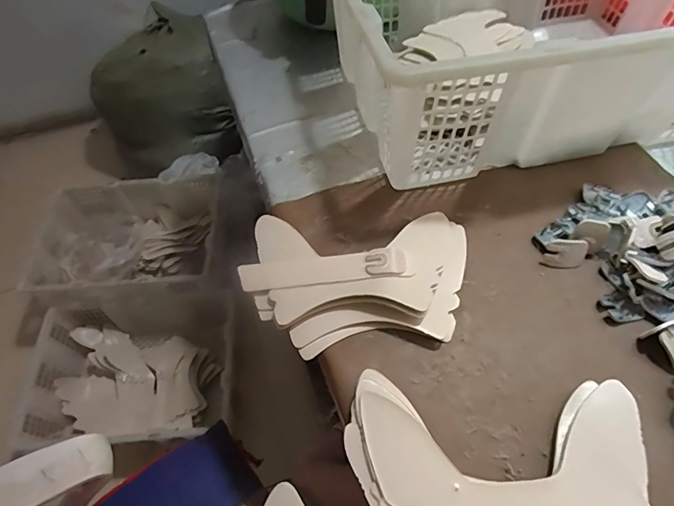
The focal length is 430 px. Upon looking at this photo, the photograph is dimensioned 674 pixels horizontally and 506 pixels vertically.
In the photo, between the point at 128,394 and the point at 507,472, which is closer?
the point at 507,472

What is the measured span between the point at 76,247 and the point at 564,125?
4.057 feet

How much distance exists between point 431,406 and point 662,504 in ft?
0.584

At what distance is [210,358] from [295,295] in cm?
77.9

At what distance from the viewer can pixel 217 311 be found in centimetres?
111.5

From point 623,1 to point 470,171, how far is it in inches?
16.73

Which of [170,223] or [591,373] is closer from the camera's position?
[591,373]

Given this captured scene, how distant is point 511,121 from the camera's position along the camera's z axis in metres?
0.467

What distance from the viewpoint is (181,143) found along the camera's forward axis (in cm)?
138.0

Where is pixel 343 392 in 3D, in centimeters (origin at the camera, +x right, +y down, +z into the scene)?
(0.6, 12.6, 38.6)

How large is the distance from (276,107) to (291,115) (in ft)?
0.110

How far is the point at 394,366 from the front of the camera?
398 mm

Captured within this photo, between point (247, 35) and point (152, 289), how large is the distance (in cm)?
62.5

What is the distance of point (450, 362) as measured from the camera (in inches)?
15.62

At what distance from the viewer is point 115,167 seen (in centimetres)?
155.6

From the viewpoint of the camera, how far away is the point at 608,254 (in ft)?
1.494

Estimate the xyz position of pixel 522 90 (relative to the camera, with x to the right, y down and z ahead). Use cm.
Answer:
(17.9, -15.7, 43.1)

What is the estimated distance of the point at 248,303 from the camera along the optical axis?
1057 millimetres

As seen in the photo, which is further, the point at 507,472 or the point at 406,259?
the point at 406,259

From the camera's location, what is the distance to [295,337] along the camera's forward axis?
0.414 m

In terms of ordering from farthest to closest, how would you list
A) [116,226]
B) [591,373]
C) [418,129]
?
[116,226], [418,129], [591,373]

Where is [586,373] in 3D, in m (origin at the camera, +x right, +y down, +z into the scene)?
(0.221, 0.107, 0.386)

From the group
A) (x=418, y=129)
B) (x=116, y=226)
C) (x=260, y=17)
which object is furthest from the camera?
(x=116, y=226)
